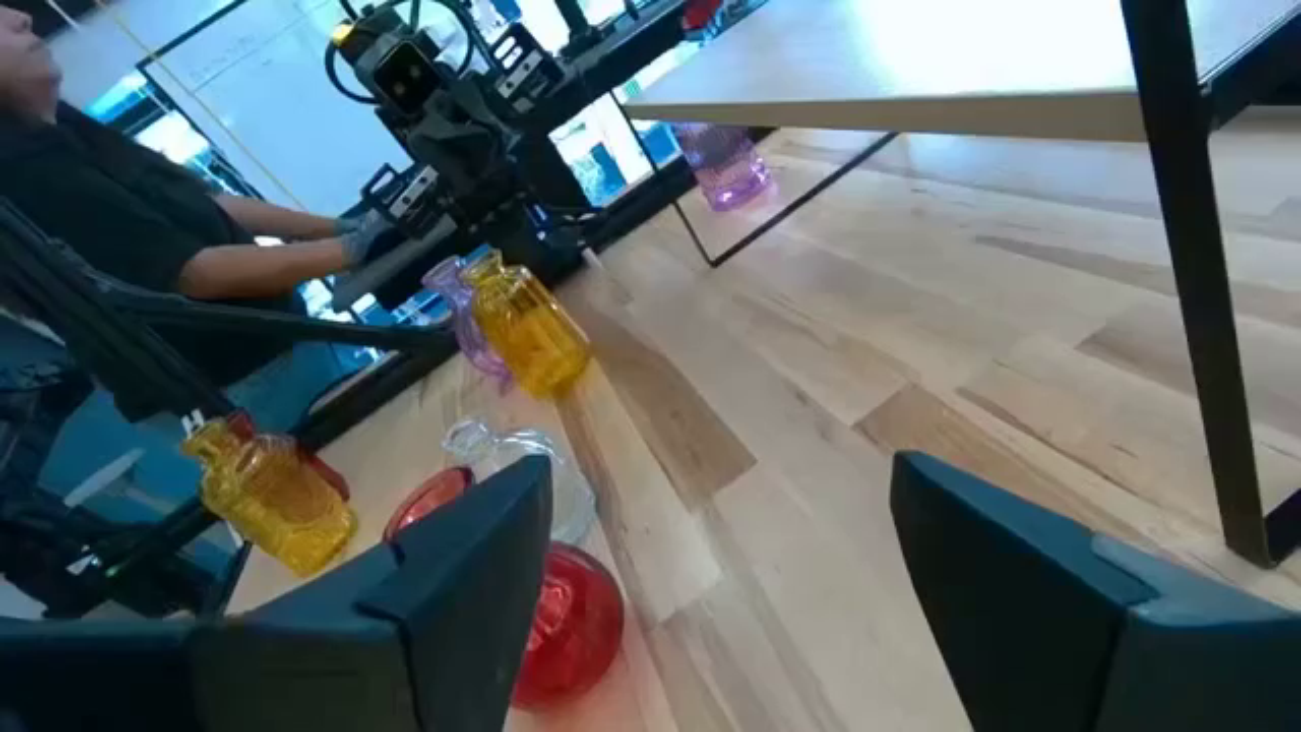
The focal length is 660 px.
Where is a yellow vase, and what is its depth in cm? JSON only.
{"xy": [535, 336], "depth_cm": 50.5}
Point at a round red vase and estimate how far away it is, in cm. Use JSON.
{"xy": [576, 633], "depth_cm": 26.5}
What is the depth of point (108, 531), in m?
0.734
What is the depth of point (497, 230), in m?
0.684
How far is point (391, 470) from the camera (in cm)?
56.9
